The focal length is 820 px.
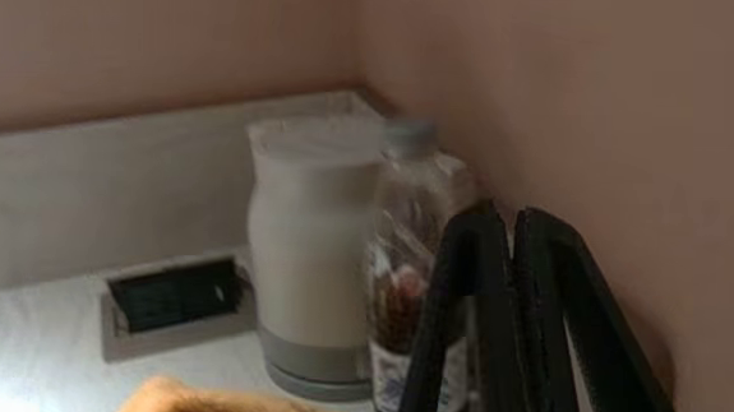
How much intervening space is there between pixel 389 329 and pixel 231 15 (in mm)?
426

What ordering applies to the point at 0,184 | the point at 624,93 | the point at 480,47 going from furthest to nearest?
the point at 0,184 → the point at 480,47 → the point at 624,93

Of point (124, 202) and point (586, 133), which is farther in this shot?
point (124, 202)

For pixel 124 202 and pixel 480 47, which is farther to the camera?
pixel 124 202

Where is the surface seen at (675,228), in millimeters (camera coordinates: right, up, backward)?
(149, -11, -386)

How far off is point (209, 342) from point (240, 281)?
103mm

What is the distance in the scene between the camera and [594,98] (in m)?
0.437

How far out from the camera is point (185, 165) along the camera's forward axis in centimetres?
83.6

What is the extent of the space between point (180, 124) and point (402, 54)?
0.780 feet

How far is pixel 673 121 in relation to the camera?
37.6 centimetres

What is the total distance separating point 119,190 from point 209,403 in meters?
0.411

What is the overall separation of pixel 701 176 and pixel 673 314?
7.8 cm

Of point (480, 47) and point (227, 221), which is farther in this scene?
point (227, 221)

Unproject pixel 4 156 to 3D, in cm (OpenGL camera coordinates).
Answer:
(-32.7, 4.3, -78.7)

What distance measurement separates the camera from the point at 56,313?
0.782 meters

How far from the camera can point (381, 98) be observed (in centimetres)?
78.8

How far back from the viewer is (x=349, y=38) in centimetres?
85.3

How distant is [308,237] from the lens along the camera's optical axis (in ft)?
1.887

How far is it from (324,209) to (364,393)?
14.8 centimetres

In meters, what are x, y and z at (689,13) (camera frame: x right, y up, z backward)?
(0.141, 0.084, -0.353)

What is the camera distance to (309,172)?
0.559 metres

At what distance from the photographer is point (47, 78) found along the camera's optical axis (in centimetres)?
79.6

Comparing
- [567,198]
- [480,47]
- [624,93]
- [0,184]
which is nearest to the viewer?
[624,93]
